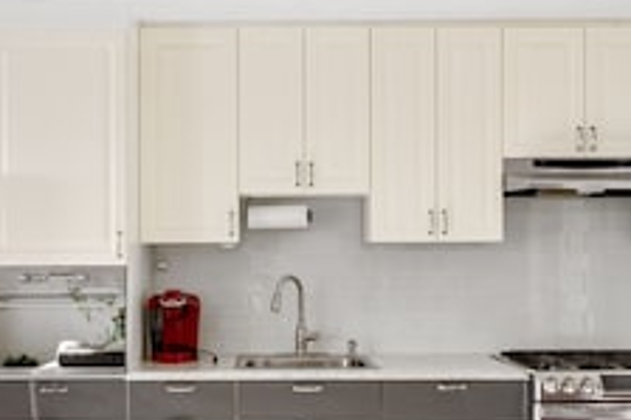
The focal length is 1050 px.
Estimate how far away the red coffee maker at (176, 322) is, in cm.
478.5
